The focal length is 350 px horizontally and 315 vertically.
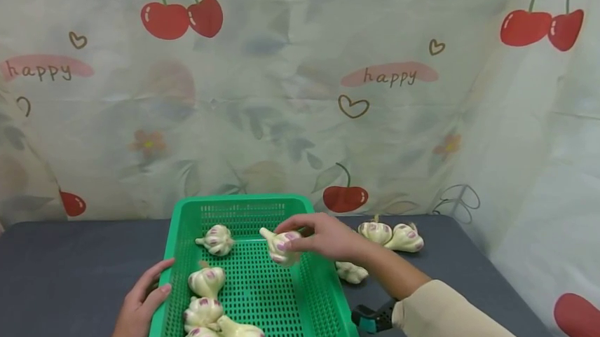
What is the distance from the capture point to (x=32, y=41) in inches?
19.55

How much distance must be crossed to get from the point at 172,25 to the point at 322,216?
0.42 meters

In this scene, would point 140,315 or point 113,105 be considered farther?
point 113,105

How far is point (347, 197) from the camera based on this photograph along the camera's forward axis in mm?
830

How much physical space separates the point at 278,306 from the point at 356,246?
0.23 metres

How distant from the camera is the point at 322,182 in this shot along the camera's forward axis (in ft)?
2.60

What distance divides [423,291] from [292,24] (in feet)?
1.58

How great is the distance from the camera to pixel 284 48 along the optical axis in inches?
24.11

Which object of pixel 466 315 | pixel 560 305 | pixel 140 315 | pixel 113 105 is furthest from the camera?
pixel 560 305

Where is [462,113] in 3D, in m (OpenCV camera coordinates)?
(0.313, -0.122, 0.730)

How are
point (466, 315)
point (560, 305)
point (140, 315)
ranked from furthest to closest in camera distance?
point (560, 305) > point (140, 315) > point (466, 315)

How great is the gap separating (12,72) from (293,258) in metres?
0.58

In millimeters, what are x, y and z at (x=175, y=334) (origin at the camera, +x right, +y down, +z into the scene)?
(-178, 262, 492)

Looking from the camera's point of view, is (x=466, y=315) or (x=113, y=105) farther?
(x=113, y=105)

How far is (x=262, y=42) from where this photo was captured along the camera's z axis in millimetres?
595

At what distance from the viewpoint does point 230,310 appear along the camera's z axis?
597 mm

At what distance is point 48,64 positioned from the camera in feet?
1.71

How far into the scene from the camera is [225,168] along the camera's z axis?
2.433 feet

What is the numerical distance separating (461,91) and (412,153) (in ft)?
0.52

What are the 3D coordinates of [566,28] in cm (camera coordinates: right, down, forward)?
(41.5, -24.7, 60.4)

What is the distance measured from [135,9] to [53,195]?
0.52 meters

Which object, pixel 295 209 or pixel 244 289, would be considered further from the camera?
pixel 295 209

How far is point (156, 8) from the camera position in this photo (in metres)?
0.53
